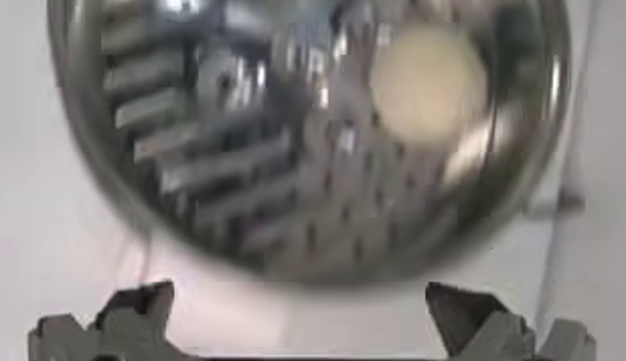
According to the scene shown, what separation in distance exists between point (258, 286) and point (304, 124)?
0.12m

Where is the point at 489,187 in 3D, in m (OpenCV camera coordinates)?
(0.107, 0.004, 0.419)

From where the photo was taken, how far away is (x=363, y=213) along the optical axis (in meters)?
0.43

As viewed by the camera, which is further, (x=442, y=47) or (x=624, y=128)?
(x=624, y=128)

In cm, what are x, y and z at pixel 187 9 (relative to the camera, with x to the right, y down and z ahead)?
(-7.8, -10.6, 40.6)

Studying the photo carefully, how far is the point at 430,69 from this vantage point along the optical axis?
410 millimetres

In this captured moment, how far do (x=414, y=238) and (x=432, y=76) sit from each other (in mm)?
102

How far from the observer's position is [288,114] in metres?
0.42

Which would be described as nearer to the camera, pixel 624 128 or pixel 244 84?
pixel 244 84

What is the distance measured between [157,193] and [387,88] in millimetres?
156

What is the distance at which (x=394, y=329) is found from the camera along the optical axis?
0.56 metres

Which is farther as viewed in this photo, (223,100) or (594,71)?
(594,71)

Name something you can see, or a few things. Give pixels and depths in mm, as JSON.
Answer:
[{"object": "steamer", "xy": [124, 96], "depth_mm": 388}]

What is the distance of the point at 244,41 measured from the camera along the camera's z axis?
1.363 ft

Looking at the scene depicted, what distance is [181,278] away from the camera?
1.102 ft

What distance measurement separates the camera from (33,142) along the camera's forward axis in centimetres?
51.1

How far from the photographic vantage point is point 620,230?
0.64 metres

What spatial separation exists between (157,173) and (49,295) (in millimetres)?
174
